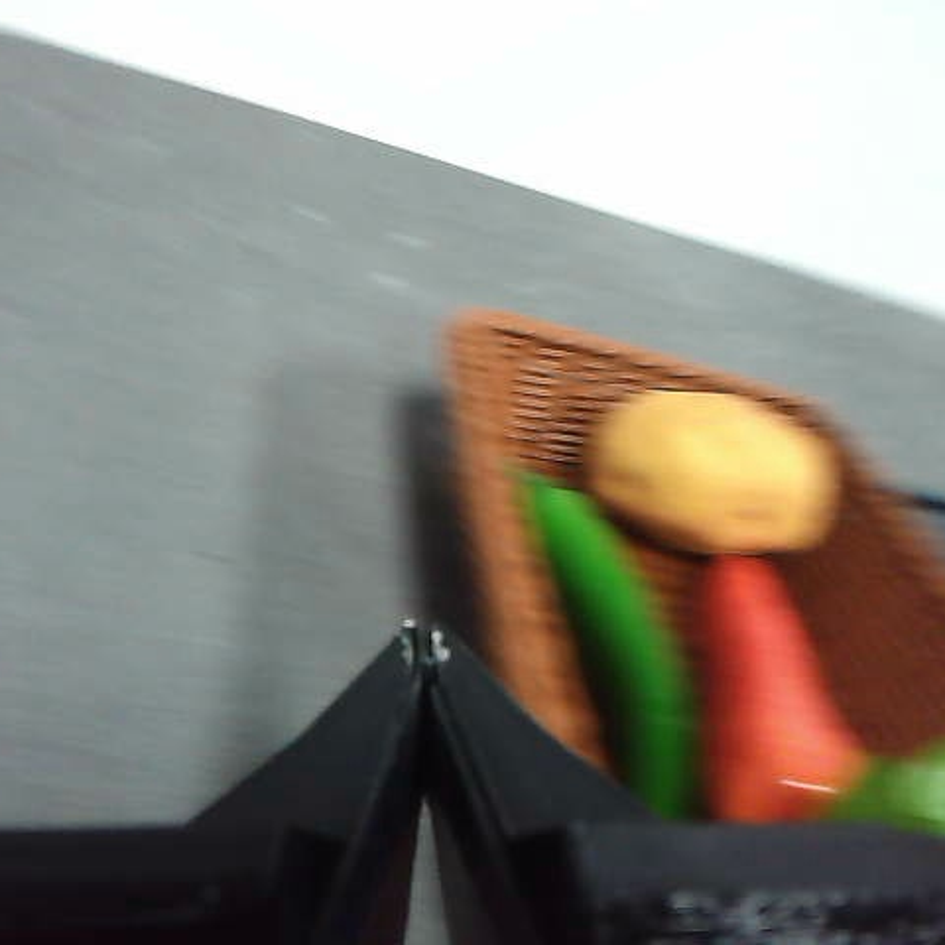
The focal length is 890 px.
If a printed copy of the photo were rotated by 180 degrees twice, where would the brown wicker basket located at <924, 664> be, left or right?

right

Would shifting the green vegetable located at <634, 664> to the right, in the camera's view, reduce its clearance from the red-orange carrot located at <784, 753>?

yes

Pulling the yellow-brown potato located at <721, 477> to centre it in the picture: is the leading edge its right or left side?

left

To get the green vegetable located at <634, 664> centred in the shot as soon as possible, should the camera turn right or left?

right

